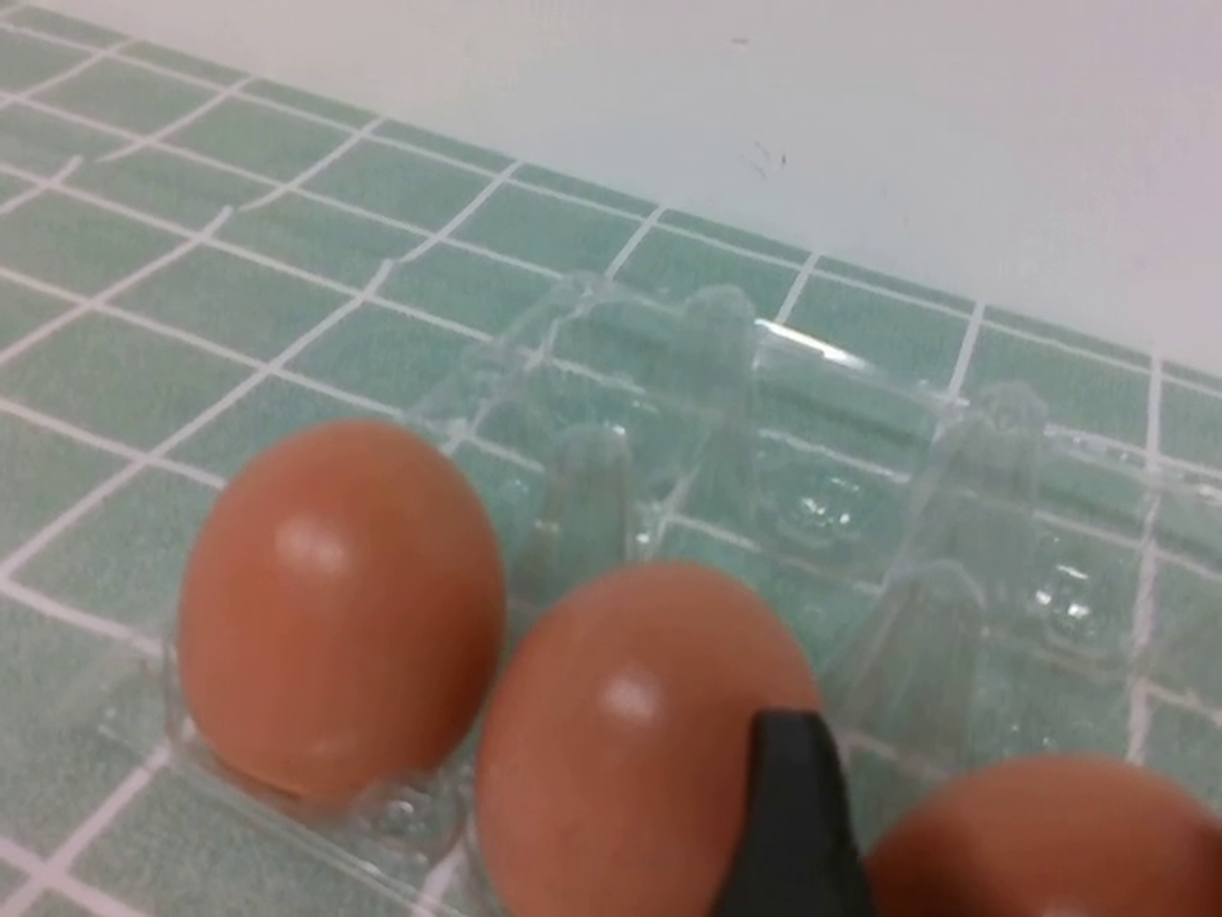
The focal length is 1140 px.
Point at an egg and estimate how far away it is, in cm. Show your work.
Position in the image: (340, 606)
Opposite edges: (272, 788), (414, 434)
Size in the image = √((414 - 272)² + (788 - 434)²) = 381 px
Real size ≈ 5.1 cm
Distance = focal length × real size / size in the image = 1140 × 5.1 / 381 = 15.3 cm
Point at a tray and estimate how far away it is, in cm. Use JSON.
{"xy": [923, 530], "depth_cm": 24.5}
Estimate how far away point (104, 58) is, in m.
0.36
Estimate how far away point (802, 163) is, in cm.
32.4
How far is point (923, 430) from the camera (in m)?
0.27
